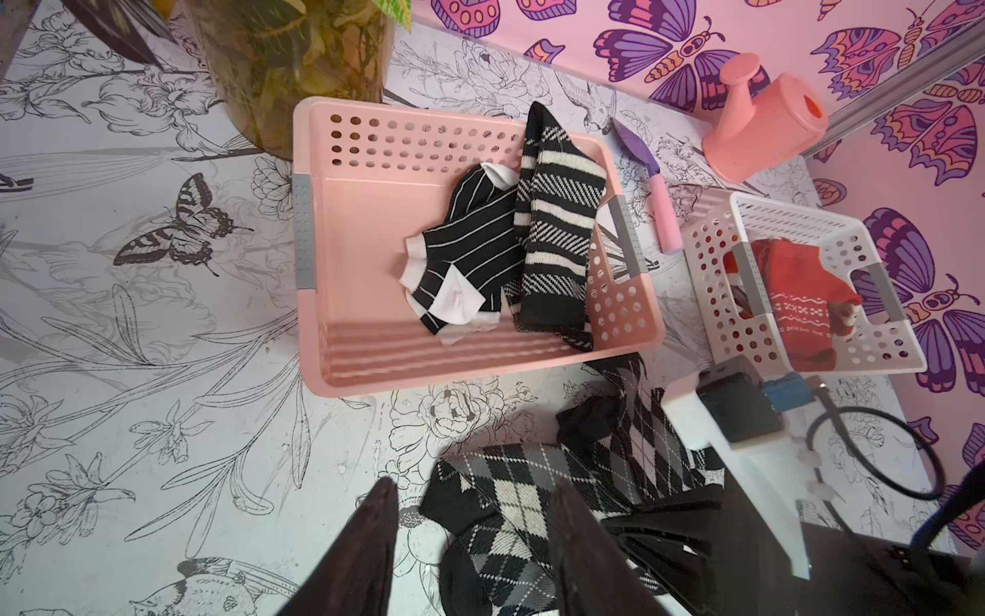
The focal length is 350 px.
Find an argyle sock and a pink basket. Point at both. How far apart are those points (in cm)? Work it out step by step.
Argyle sock: pixel (562, 180), depth ≈ 33.4 cm
Pink basket: pixel (381, 161), depth ≈ 32.4 cm
Gap in the image plane ≈ 17.3 cm
Depth gap = 33.4 − 32.4 = 1.0 cm
Distance = √(gap in the image plane² + depth gap²) = √(17.3² + 1.0²) = 17.3 cm
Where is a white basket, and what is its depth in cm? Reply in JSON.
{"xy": [733, 216], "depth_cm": 40.5}
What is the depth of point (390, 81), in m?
0.393
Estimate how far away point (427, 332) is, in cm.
31.6
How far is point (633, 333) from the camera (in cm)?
32.7
